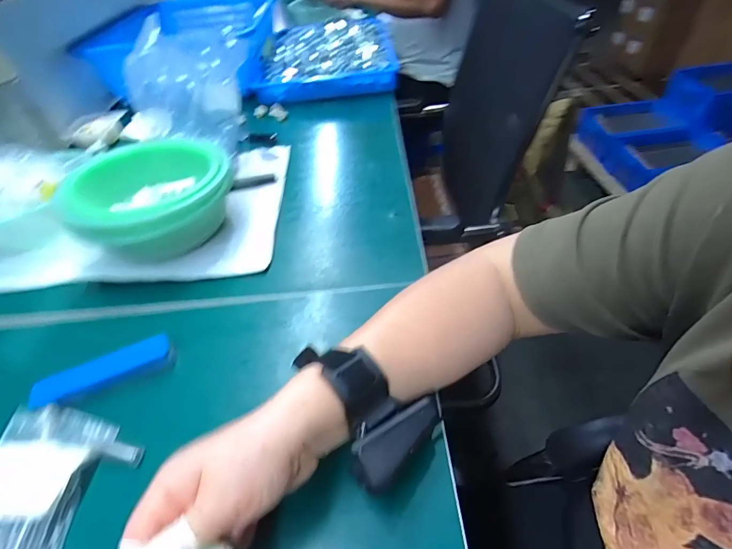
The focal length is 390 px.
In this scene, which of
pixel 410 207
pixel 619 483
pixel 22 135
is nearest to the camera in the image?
pixel 619 483

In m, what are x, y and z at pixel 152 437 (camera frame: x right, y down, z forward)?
(-0.170, 0.129, 0.312)

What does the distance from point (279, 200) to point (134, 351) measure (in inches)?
10.58

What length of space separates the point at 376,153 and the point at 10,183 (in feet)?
1.648

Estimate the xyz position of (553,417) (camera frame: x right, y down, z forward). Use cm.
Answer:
(46.6, 35.6, 98.1)

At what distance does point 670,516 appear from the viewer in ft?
0.790

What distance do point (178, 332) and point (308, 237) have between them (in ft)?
0.585

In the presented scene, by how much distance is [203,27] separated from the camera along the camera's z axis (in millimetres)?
1035

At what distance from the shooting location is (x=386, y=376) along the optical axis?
27.5 centimetres

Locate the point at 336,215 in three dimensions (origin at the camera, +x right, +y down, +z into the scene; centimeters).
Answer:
(-3.8, -7.4, 49.8)

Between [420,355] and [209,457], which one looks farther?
[420,355]

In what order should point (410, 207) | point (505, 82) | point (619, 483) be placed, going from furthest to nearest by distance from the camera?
point (505, 82), point (410, 207), point (619, 483)

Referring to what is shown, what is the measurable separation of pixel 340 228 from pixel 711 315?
0.358 m

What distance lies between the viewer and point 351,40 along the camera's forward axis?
2.904 ft

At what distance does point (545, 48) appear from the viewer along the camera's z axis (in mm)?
1030

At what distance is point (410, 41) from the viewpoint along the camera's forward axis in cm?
116.7

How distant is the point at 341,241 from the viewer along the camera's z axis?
0.470 meters

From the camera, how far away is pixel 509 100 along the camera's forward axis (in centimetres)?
116.8

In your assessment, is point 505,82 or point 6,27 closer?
point 6,27

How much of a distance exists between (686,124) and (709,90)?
0.483ft

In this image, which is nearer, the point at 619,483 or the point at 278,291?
the point at 619,483

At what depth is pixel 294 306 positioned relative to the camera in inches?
15.71

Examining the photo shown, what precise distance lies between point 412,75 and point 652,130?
38.81 inches
